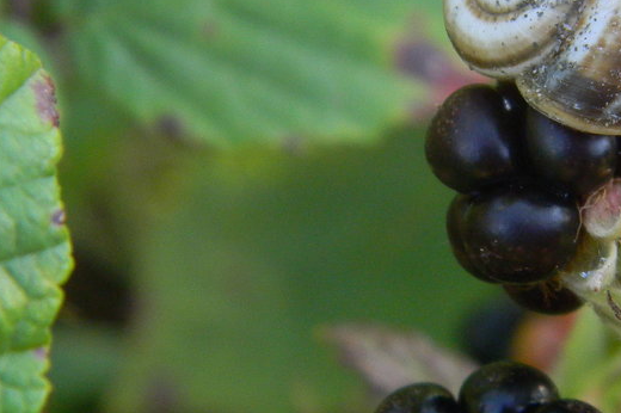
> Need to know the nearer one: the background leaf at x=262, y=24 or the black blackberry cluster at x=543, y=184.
The black blackberry cluster.
